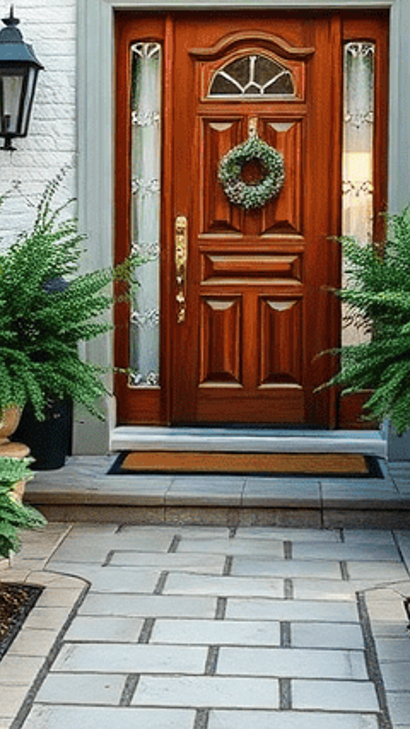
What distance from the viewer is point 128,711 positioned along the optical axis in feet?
12.9

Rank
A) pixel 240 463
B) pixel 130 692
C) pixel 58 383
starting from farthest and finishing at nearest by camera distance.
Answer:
pixel 240 463, pixel 58 383, pixel 130 692

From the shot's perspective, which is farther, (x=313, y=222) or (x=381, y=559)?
(x=313, y=222)

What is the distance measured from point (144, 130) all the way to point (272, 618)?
3118 millimetres

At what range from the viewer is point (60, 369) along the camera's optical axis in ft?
17.9

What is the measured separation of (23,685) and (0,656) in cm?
27

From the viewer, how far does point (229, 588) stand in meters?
5.15

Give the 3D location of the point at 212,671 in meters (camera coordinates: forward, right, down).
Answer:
(4.25, 0.02, 0.91)

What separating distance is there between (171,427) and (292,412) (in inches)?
24.1

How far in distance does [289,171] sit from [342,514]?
1.86 m

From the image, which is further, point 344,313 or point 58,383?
point 344,313

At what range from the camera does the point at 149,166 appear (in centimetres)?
713

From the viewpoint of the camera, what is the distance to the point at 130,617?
478 centimetres

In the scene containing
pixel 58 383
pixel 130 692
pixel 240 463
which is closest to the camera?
pixel 130 692

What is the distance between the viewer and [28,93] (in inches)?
261

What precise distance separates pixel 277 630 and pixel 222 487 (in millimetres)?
1694

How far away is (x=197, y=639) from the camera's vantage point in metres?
4.55

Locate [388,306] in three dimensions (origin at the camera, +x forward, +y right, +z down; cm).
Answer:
(552, 71, -22)

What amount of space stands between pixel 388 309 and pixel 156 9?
2222 millimetres

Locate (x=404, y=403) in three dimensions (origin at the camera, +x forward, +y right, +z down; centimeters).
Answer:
(539, 75, 15)

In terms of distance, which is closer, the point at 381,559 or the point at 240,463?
the point at 381,559

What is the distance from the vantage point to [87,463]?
680 cm

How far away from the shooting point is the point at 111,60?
22.5 feet
